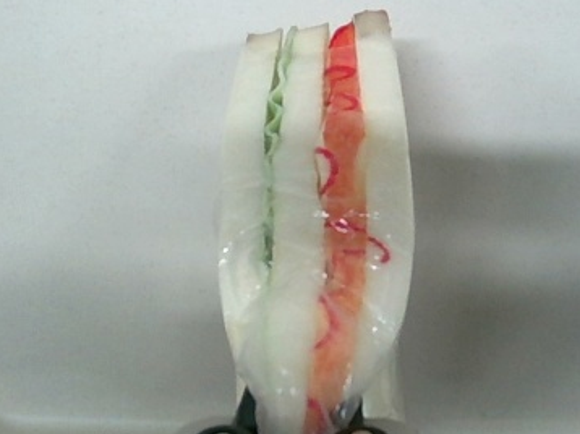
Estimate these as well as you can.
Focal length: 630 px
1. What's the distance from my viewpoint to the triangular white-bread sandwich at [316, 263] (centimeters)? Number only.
14.6
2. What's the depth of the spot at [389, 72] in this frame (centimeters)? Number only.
17.6
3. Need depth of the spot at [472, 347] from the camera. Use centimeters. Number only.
26.6
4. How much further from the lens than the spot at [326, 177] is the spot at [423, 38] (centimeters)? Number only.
7.3
